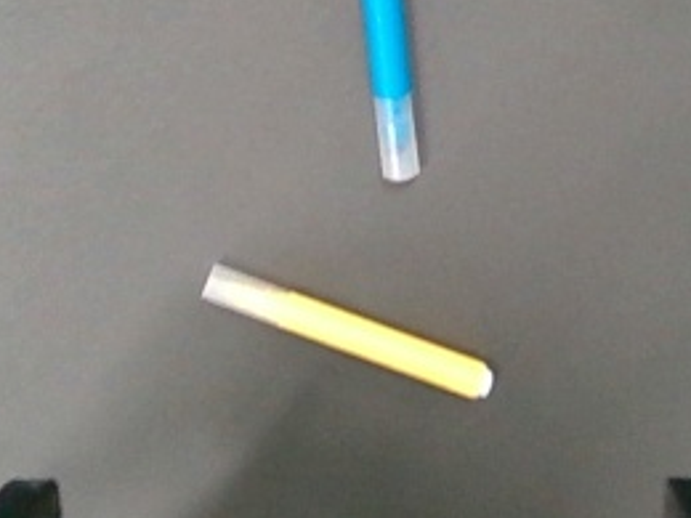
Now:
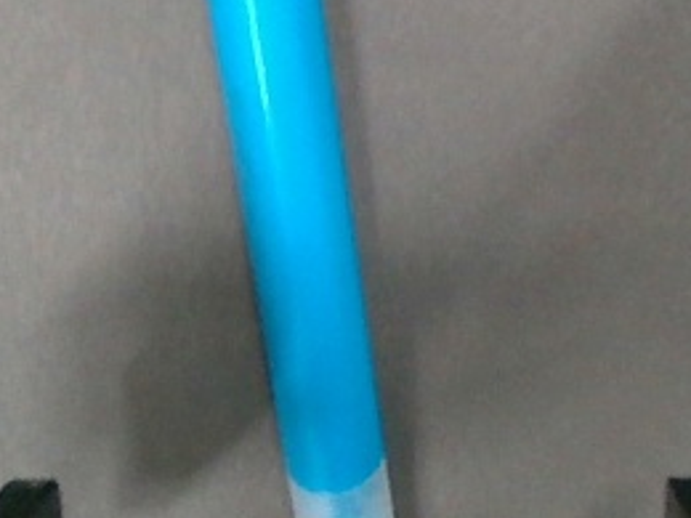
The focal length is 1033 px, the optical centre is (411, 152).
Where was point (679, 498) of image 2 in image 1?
on the gripper
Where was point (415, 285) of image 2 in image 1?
[417, 21]
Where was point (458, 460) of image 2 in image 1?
[432, 94]
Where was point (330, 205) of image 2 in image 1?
out of view
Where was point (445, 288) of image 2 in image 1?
[428, 22]
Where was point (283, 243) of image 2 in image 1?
out of view
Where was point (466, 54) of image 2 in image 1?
out of view
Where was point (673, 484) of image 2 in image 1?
on the gripper
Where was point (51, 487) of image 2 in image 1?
on the gripper
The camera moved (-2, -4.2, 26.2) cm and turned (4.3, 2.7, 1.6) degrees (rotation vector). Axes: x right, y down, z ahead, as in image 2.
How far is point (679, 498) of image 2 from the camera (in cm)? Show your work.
In image 1: it moves with the camera, so can't triangulate
Depth ≈ 13.9 cm
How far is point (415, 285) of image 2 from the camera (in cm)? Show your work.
In image 1: (417, 21)
Lens distortion: small
Corrected for the turn = (417, 21) rotated by (-4.3, -2.7, -1.6) degrees = (366, 100)
Shift in y = 100 − 285 = -185 px
Pixels from centre = 100 − 152 = -52 px
Depth = (focal length × move down − pixels from centre × move ahead) ÷ shift = (1033 × (-4.2) − (-52) × 26.2) ÷ (-185) = (-4338.6 − (-1362.4)) ÷ (-185) = -2976.2 ÷ (-185) = 16.1 cm
